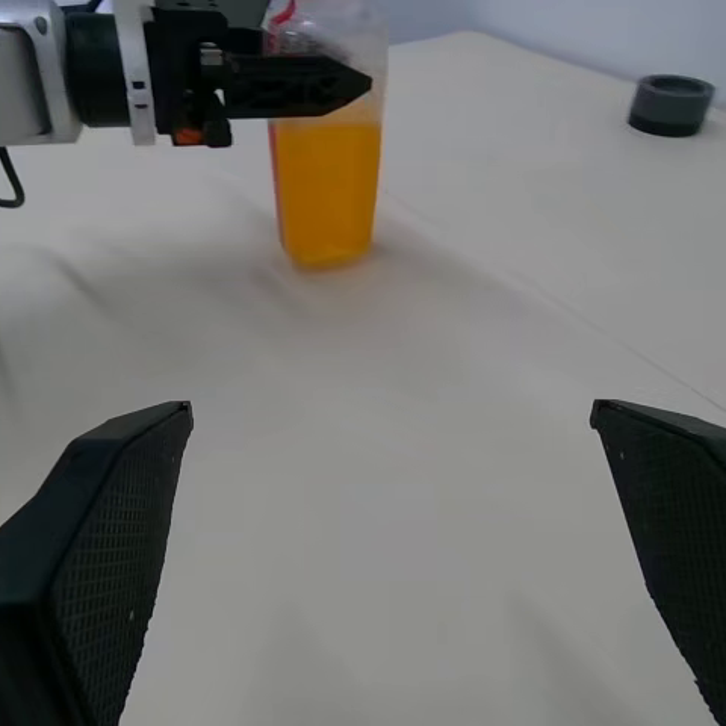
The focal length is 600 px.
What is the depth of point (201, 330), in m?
0.328
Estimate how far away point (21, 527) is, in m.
0.063
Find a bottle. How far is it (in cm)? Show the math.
Location: (321, 235)
Edge pixels: (269, 135), (381, 132)
Span in the image = √((381 − 269)² + (135 − 132)²) = 112 px
Actual span ≈ 6.4 cm
Depth = focal length × actual span ÷ span in the image = 600 × 6.4 ÷ 112 = 34.3 cm
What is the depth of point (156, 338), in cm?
32.2
